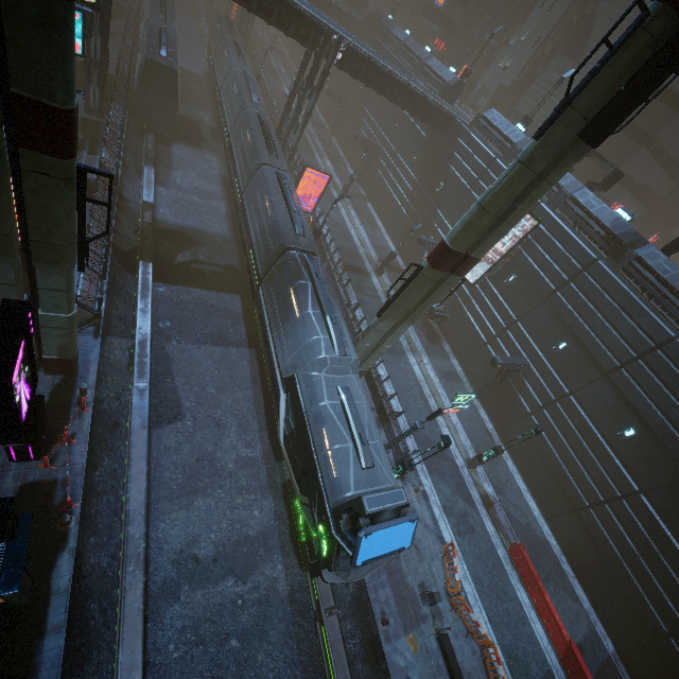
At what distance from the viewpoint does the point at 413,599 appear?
14766 mm

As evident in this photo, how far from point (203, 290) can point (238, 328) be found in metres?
3.31

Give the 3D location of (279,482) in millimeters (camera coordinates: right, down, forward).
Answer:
(-2836, 6751, 16062)

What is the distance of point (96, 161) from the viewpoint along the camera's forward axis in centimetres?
2133

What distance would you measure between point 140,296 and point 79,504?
33.1 ft

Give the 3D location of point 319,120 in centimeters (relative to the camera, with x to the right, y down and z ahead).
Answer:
(-292, -3263, 5056)

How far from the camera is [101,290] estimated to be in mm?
16172

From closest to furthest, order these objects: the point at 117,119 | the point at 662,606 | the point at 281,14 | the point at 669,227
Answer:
the point at 662,606 < the point at 281,14 < the point at 117,119 < the point at 669,227

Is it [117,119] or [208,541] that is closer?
[208,541]

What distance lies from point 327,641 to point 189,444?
939 cm

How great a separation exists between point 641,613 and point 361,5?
7190 centimetres

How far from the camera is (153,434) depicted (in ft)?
47.8

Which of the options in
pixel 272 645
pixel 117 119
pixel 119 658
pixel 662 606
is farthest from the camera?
pixel 117 119

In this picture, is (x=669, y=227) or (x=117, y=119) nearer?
(x=117, y=119)

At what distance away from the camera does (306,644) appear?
12844 millimetres

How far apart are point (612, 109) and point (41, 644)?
2213cm

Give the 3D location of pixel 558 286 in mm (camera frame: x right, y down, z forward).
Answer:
(14540, -3485, 22531)

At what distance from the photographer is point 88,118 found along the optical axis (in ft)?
77.4

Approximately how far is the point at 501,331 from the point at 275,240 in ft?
58.2

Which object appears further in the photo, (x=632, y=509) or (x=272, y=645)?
(x=632, y=509)

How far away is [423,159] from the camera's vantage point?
112 feet

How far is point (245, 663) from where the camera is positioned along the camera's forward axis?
1170 centimetres

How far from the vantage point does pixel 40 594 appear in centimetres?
962
